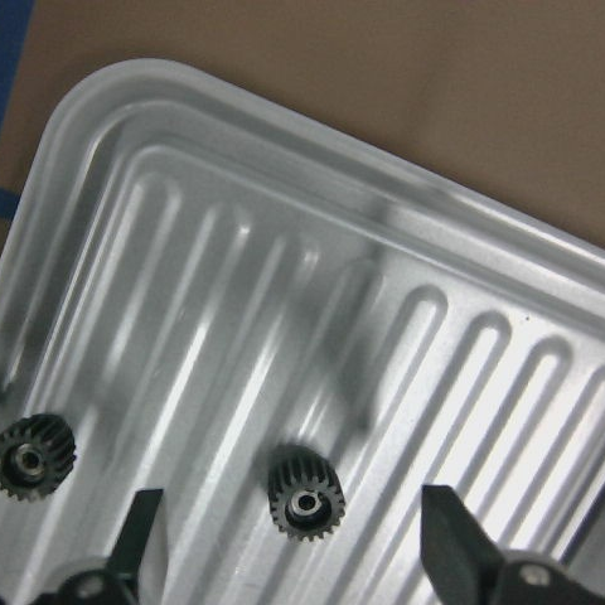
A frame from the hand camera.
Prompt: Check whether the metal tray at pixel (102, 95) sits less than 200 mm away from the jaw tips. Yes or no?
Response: Yes.

